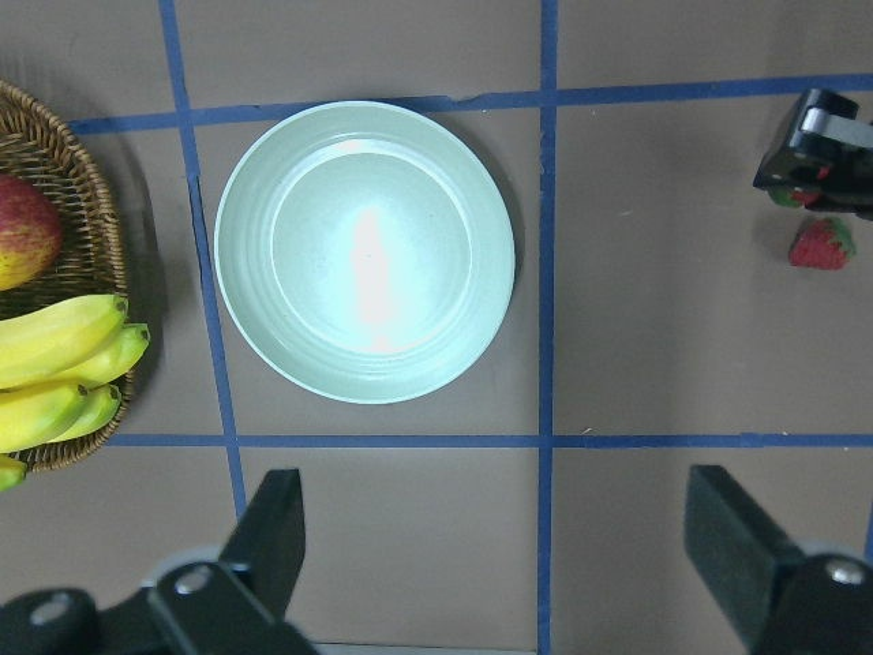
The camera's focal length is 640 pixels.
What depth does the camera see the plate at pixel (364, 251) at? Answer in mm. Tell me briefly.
The depth of the plate at pixel (364, 251) is 430mm.
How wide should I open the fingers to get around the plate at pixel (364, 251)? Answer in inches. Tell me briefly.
The plate at pixel (364, 251) is approximately 7.7in in width.
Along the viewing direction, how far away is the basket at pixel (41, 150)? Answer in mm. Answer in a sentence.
From where the picture was taken, the basket at pixel (41, 150) is about 426mm away.
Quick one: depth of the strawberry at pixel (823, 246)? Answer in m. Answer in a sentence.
From the lens, the strawberry at pixel (823, 246) is about 0.386m away.
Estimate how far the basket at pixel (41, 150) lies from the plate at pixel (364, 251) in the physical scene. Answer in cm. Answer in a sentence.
The segment joining the plate at pixel (364, 251) and the basket at pixel (41, 150) has a length of 22.7cm.
